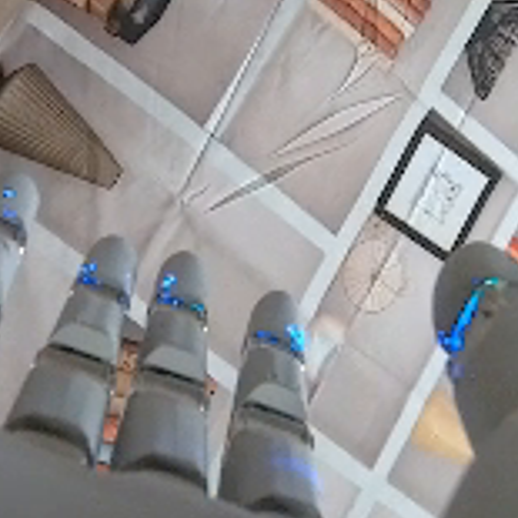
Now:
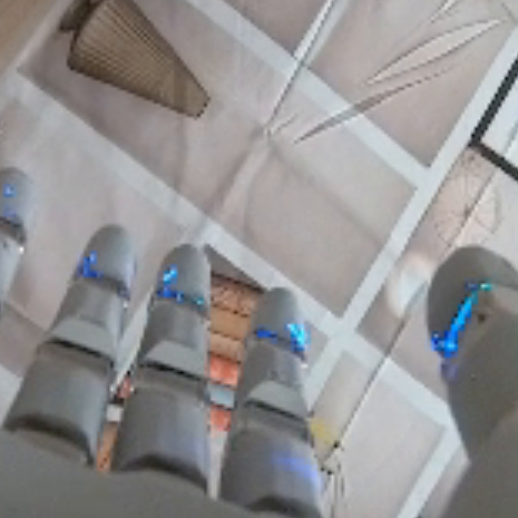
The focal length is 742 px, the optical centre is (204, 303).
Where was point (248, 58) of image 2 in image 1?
[160, 131]
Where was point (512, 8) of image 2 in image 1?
[410, 84]
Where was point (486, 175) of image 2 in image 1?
[391, 240]
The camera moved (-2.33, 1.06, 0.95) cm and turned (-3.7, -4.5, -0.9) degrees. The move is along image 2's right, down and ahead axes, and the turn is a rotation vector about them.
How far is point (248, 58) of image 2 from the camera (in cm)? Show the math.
Same point in image 1: (160, 131)
Lens distortion: small, but non-square pixels can throw off triangulation
Depth by eye ~ 64.4 cm
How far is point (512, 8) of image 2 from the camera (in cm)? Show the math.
Same point in image 1: (410, 84)
Lens distortion: small, but non-square pixels can throw off triangulation
Depth by eye ~ 68.2 cm
